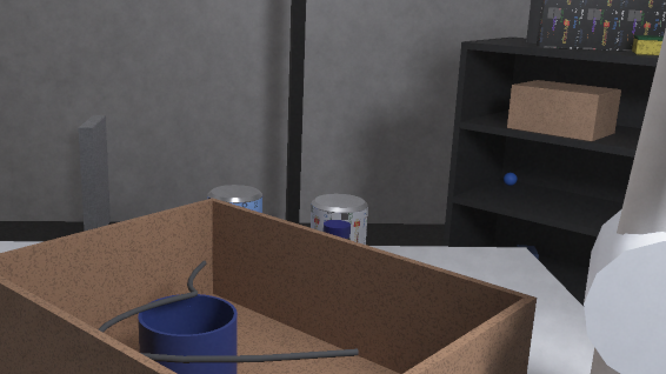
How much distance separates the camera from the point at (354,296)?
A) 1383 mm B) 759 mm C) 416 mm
B) 759 mm
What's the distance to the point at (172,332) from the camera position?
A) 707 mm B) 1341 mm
A) 707 mm
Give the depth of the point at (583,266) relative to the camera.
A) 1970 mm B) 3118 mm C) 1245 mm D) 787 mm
A) 1970 mm
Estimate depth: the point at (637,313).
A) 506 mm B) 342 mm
A) 506 mm
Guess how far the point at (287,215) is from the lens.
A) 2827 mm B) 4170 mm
A) 2827 mm
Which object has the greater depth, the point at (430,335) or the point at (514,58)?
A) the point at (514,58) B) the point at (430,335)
A) the point at (514,58)
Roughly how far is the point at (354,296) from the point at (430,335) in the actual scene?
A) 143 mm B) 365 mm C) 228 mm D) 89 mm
D) 89 mm
